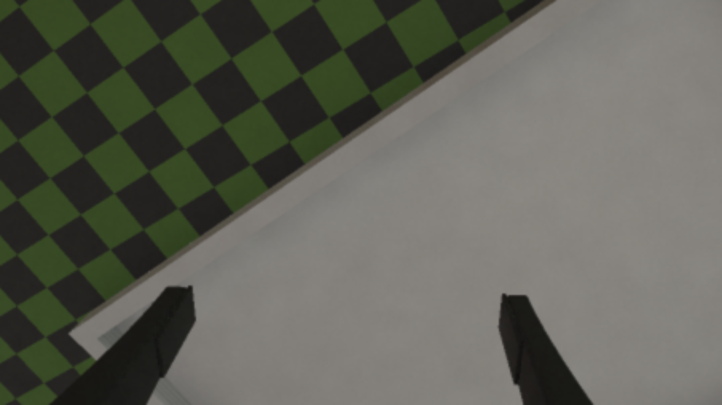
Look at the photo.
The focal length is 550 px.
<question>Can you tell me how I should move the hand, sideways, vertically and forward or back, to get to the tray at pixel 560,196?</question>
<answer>7.0 cm right, 0.5 cm up and 5.7 cm forward</answer>
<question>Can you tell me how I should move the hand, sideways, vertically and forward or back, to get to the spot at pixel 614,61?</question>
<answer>8.3 cm right, 5.3 cm up and 5.7 cm forward</answer>
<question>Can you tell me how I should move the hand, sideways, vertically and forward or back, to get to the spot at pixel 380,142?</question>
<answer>0.7 cm right, 2.7 cm up and 5.1 cm forward</answer>
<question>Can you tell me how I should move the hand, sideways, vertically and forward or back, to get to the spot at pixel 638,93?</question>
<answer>9.2 cm right, 4.3 cm up and 5.6 cm forward</answer>
